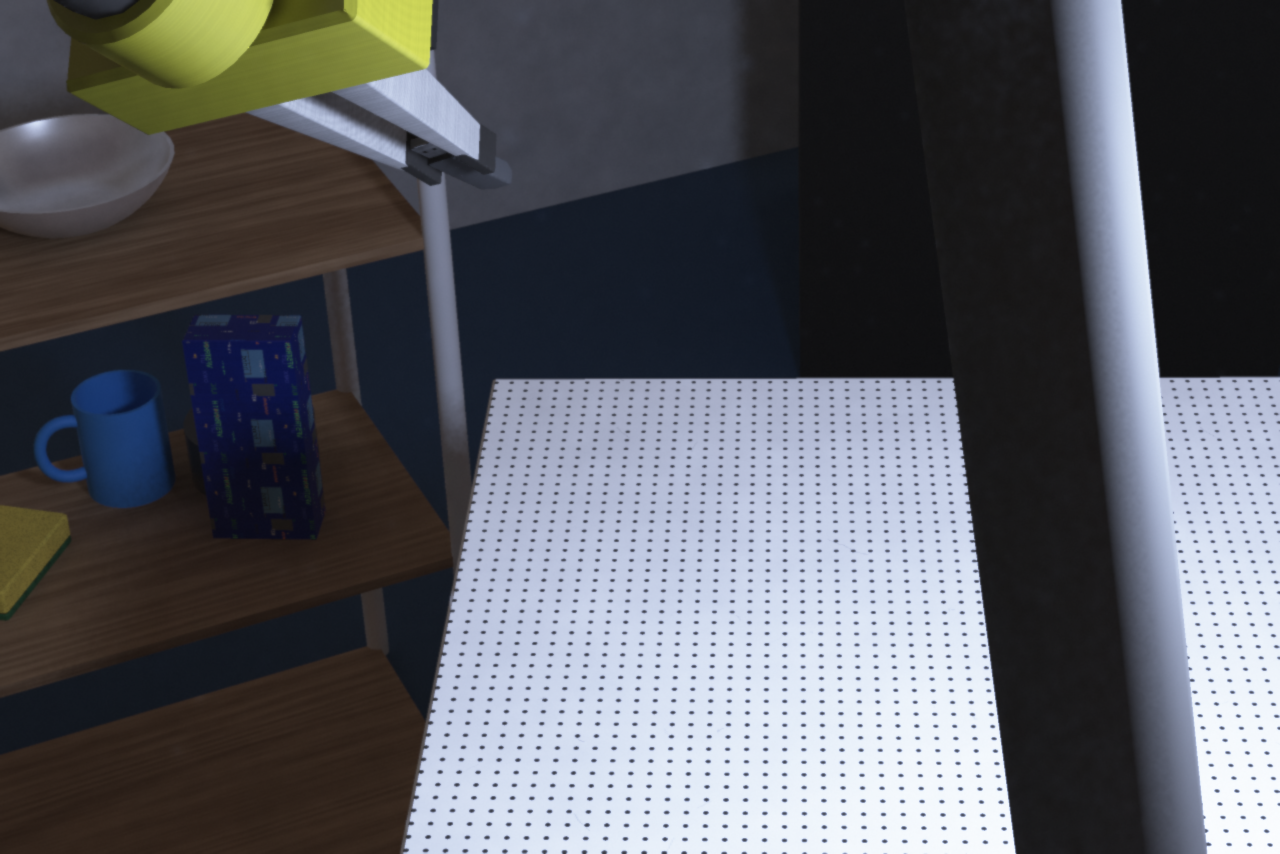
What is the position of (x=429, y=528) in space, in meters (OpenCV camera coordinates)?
(-0.165, 0.080, 1.902)

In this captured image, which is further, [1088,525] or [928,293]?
[928,293]

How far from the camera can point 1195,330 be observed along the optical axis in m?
2.56

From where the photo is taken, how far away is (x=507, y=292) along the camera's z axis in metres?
2.81

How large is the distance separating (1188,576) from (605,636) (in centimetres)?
29.3

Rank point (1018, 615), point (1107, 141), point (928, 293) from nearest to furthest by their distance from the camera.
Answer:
point (1107, 141)
point (1018, 615)
point (928, 293)

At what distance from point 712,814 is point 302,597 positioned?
0.81 metres

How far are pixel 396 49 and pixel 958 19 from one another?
0.991 feet

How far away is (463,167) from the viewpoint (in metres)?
1.02

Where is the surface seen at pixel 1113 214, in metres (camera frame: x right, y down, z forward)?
(0.125, -0.056, 0.641)

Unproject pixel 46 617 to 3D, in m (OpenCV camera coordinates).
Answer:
(-0.446, 0.143, 1.820)

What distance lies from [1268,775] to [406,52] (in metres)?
0.51

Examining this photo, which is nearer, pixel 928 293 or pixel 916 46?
pixel 916 46

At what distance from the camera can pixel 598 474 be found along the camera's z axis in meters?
1.30

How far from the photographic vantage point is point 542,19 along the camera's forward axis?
2858 mm

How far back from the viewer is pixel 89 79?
907 mm

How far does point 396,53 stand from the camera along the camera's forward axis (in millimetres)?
876

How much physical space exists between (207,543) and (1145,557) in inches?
51.73

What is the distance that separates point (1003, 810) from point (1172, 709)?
1.267ft

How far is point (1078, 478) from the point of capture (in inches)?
25.99

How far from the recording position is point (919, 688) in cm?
114.1

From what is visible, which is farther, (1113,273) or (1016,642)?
(1016,642)

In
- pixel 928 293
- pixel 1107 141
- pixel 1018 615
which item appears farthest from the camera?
pixel 928 293
